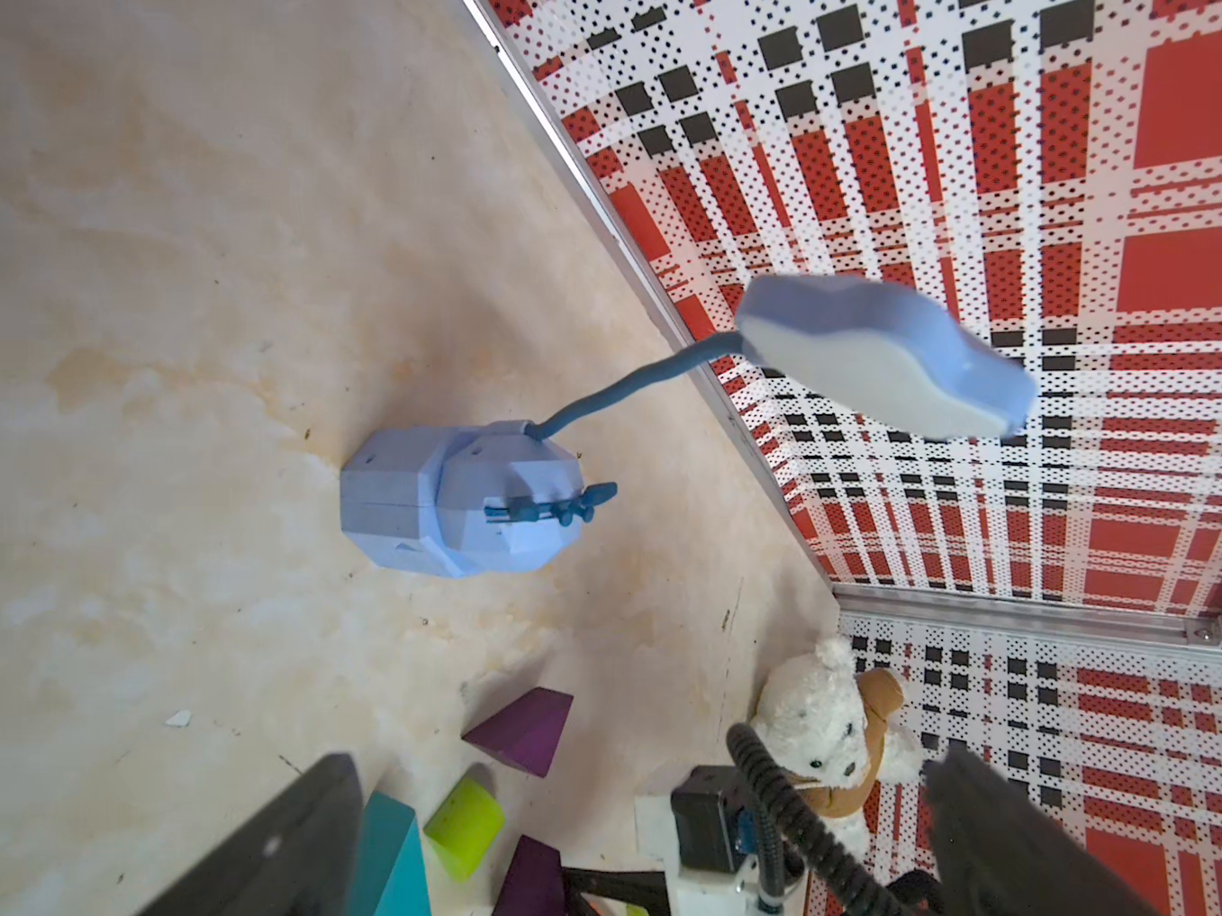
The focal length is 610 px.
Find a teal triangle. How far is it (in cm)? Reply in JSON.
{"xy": [402, 915], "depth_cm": 24.6}
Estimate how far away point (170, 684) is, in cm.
20.6
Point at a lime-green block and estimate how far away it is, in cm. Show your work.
Location: (463, 829)
Opposite edges: (437, 809), (489, 848)
Span in the image = √((489 − 437)² + (848 − 809)²) = 65 px
Real span ≈ 3.1 cm
Distance = focal length × real span ÷ span in the image = 610 × 3.1 ÷ 65 = 29.1 cm
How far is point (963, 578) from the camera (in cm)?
83.2
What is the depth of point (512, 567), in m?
0.23
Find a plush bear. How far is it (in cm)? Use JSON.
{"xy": [823, 712], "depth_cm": 59.1}
